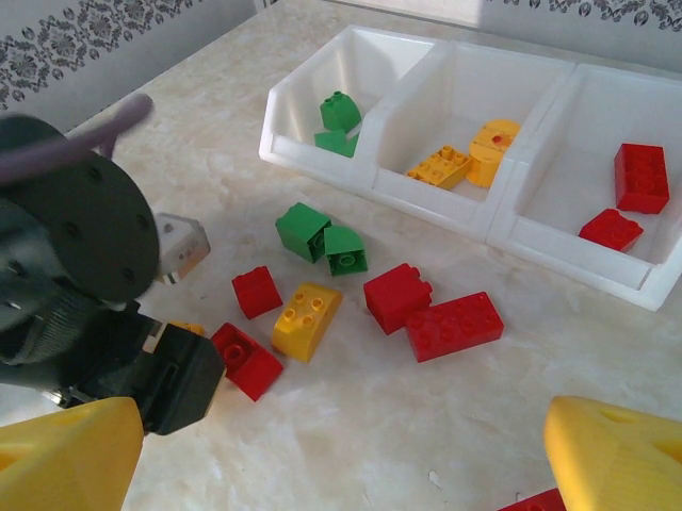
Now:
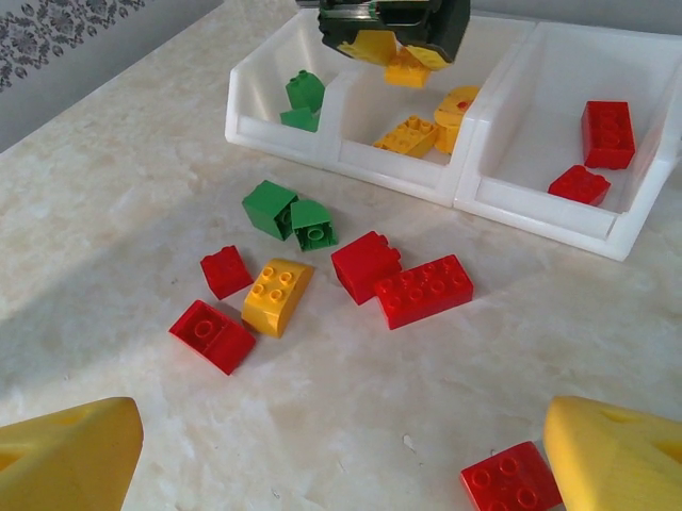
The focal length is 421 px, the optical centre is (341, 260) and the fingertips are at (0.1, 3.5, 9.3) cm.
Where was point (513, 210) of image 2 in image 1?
[545, 251]
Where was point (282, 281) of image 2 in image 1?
[314, 307]
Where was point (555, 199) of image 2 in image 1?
[589, 245]
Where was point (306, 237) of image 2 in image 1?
[337, 263]
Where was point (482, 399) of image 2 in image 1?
[508, 440]
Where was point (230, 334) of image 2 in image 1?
[260, 360]
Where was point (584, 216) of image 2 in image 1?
[617, 264]
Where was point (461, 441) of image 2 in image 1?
[486, 481]
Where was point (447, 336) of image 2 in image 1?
[474, 373]
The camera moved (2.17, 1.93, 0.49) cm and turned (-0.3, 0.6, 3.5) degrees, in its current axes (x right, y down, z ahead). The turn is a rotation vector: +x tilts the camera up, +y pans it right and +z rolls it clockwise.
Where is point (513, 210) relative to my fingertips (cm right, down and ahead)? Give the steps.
Same point in image 1: (545, 251)
Lens distortion: small
Without the rotation = (545, 251) rotated by (0.3, -0.6, -3.5) degrees = (539, 237)
Parallax in y = 237 − 210 = 27 px
Pixels from centre = 237 − 260 = -23 px
Depth = (focal length × move down − pixels from centre × move ahead) ÷ parallax = (421 × 1.93 − (-23) × 0.49) ÷ 27 = (812.53 − (-11.27)) ÷ 27 = 823.8 ÷ 27 = 30.5 cm
Right of the camera = (x − centre x) × depth ÷ focal length = (513 − 341) × 30.5 ÷ 421 = 12.5 cm
Down from the camera = (y − centre y) × depth ÷ focal length = (210 − 260) × 30.5 ÷ 421 = -3.6 cm
Offset = (right, down, depth) − fingertips = (12.5, -3.6, 30.5) − (0.1, 3.5, 9.3) = (12.4, -7.1, 21.2) cm
Would closing now pinch that exact spot? no
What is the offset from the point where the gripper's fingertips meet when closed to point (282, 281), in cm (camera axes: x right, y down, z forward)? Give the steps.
Same point in image 1: (314, 307)
Lens distortion: small
Without the rotation = (314, 307) rotated by (0.3, -0.6, -3.5) degrees = (312, 306)
Parallax in x = 312 − 282 = 30 px
Pixels from centre = 312 − 341 = -29 px
Depth = (focal length × move right − pixels from centre × move ahead) ÷ parallax = (421 × 2.17 − (-29) × 0.49) ÷ 30 = (913.57 − (-14.21)) ÷ 30 = 927.78 ÷ 30 = 30.9 cm
Right of the camera = (x − centre x) × depth ÷ focal length = (282 − 341) × 30.9 ÷ 421 = -4.3 cm
Down from the camera = (y − centre y) × depth ÷ focal length = (281 − 260) × 30.9 ÷ 421 = 1.5 cm
Offset = (right, down, depth) − fingertips = (-4.3, 1.5, 30.9) − (0.1, 3.5, 9.3) = (-4.4, -2.0, 21.6) cm
Would closing now pinch that exact spot? no
